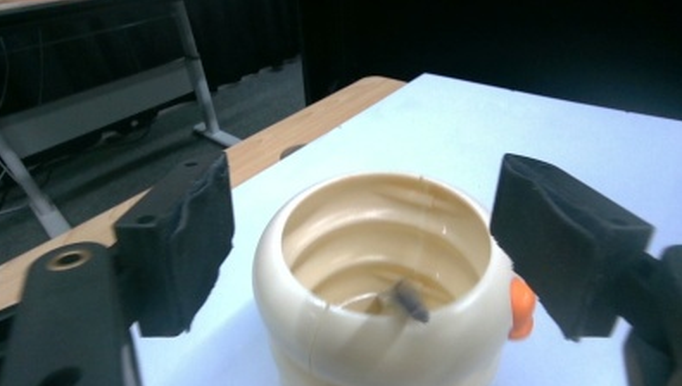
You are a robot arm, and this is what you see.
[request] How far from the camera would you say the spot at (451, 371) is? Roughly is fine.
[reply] 117mm
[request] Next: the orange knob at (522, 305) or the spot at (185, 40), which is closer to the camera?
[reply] The orange knob at (522, 305)
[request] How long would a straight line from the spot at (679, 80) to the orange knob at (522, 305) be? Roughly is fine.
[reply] 671mm
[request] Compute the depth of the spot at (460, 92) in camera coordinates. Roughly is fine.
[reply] 493mm
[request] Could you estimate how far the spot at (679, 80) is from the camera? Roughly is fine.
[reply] 570mm
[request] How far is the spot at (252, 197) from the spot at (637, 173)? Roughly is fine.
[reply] 344mm
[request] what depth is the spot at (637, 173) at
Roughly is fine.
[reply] 333mm
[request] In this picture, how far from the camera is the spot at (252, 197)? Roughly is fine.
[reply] 336mm
